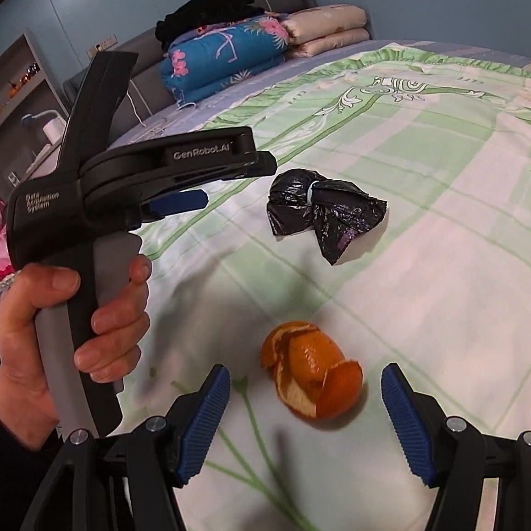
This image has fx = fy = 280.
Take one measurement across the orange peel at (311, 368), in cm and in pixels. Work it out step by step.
True span ≈ 4.6 cm
Opposite edges: (282, 402), (335, 343)
Apparent span = √((335 − 282)² + (402 − 343)²) = 79 px
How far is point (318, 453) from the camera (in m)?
0.145
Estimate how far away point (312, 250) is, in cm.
24.4
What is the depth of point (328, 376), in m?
0.138
